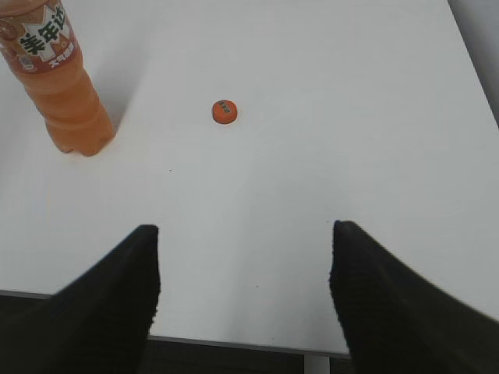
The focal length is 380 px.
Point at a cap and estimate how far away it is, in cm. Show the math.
Position in the image: (224, 111)
Edge pixels: (211, 112), (237, 112)
Span in pixels = 237 - 211 = 26 px
Physical span ~ 3.0 cm
Distance from the camera = focal length * physical span / span in pixels = 380 * 3.0 / 26 = 43.8 cm
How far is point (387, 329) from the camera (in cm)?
8.0
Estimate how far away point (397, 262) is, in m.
0.09
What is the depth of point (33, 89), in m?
0.34
